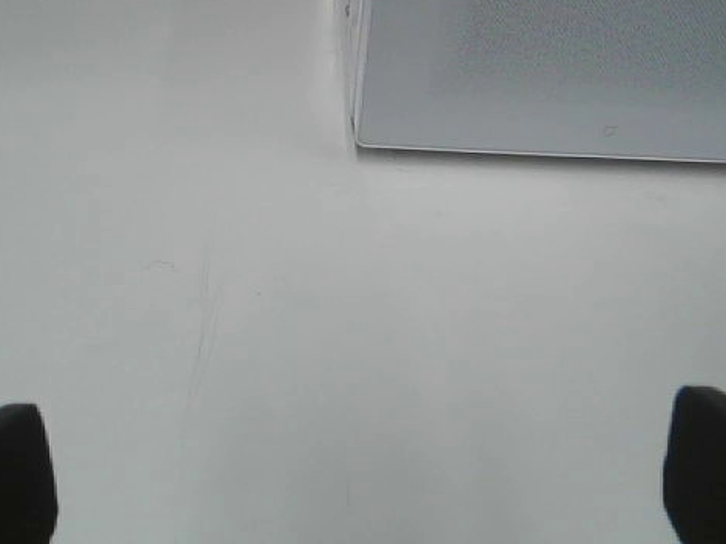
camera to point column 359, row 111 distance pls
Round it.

Somewhere near 52cm.

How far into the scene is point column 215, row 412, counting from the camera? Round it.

41cm, roughly.

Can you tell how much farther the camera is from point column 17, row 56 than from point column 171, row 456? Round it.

Just about 20cm.

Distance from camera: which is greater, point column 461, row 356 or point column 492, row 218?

The farther one is point column 492, row 218.

